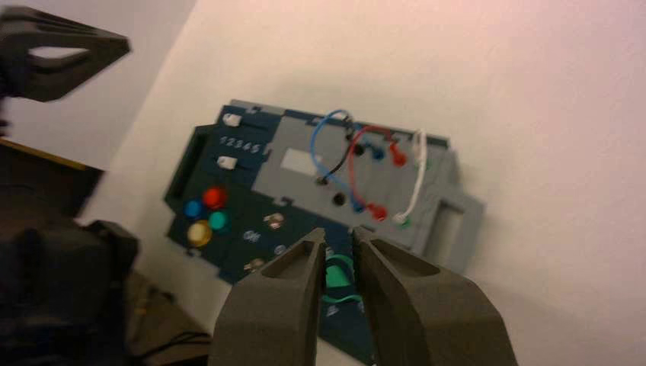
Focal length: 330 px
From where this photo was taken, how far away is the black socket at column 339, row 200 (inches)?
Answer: Roughly 13.2 in from the viewpoint.
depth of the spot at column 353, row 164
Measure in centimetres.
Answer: Roughly 34.2 cm from the viewpoint.
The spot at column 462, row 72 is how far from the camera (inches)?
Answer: That's 16.1 in.
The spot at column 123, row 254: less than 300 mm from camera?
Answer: Nope.
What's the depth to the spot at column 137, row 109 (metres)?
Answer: Approximately 0.710 m.
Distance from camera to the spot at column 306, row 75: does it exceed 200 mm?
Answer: Yep.
